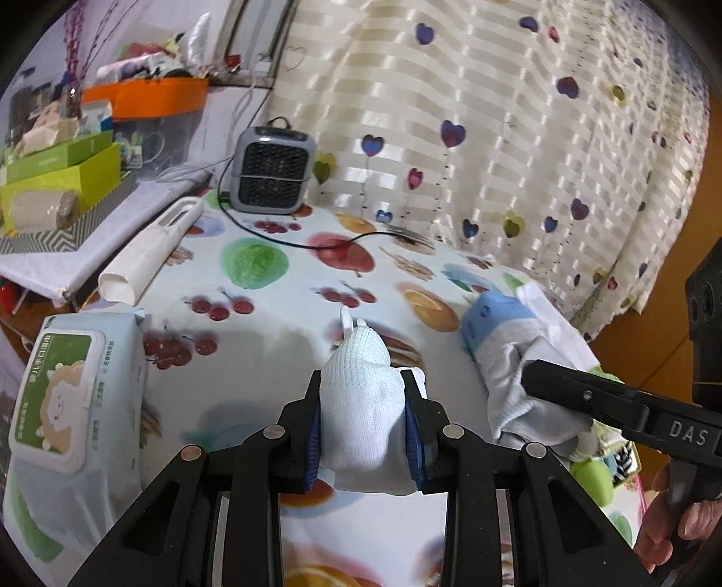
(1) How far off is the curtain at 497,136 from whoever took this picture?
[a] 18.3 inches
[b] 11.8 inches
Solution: a
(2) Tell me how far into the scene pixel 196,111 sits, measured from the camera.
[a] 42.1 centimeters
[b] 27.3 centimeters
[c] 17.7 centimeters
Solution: a
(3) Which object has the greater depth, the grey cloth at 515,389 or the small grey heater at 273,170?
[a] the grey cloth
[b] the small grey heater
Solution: b
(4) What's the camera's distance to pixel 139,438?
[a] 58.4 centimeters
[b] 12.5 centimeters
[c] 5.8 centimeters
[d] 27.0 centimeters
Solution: b
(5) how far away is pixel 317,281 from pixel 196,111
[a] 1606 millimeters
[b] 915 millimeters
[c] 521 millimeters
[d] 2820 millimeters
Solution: c
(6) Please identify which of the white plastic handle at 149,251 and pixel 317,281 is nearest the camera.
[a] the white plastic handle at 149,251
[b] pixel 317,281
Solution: a
